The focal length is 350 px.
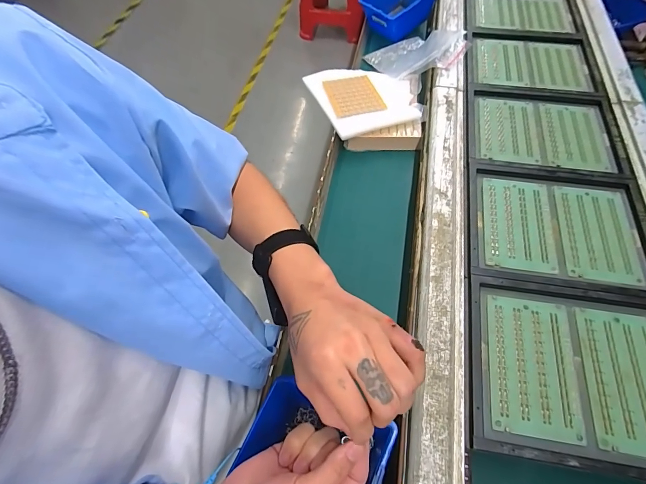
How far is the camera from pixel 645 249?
0.390 metres

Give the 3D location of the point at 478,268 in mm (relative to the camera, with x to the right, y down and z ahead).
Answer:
(183, 32, 392)

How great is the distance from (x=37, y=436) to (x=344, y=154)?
50.9 cm

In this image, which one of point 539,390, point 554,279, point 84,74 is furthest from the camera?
point 554,279

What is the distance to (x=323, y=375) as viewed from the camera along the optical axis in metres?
0.234

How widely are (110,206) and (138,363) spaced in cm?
12.0

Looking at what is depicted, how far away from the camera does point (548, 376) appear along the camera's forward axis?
0.328 meters

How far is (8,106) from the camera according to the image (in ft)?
0.613

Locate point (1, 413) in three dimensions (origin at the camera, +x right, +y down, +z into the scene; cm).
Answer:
(-15.9, 8.6, 18.0)

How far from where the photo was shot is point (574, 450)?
0.966ft

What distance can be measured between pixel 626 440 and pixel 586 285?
155mm

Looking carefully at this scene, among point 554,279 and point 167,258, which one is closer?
point 167,258

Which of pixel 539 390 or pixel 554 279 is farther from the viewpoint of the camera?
pixel 554 279

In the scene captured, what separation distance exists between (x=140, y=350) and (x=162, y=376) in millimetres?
48

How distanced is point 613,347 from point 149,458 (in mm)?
469

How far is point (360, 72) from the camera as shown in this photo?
66.7cm

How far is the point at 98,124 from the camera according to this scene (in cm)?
22.9

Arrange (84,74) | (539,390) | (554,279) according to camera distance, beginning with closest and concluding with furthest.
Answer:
(84,74) < (539,390) < (554,279)

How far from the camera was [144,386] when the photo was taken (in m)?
0.265

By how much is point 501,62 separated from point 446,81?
5.38 inches

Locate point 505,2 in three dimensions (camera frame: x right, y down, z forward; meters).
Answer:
(0.389, -0.507, 0.730)

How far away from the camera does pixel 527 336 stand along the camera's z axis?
352 mm

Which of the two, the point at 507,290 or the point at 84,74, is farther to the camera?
the point at 507,290
